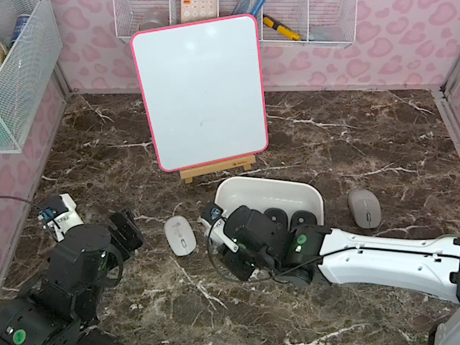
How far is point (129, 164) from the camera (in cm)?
107.0
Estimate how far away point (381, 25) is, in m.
1.11
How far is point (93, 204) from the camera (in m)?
0.99
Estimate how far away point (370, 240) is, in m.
0.54
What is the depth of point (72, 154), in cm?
109.0
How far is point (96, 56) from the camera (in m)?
1.18
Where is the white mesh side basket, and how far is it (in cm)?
(1, 120), 74.7 cm
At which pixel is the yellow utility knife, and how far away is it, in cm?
(283, 30), 99.4 cm
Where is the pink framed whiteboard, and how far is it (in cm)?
(198, 110), 95.3 cm
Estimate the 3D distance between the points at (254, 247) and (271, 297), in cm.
28.3
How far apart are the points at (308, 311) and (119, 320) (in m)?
0.39
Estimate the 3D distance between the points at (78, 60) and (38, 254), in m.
0.56
